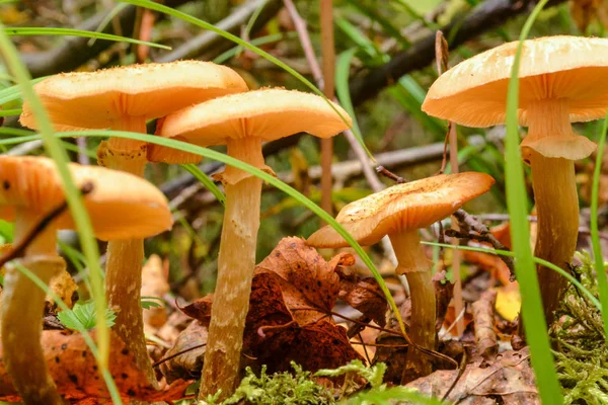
depth check: the blade of grass at column 249, row 170 vs the point at column 409, row 255, which is farther the point at column 409, row 255
in the picture how much farther away the mushroom at column 130, row 155 is than the point at column 57, row 342
In inches, please. 1.5 inches
which one closer to camera, the point at column 586, row 49 or the point at column 260, row 299? the point at column 586, row 49
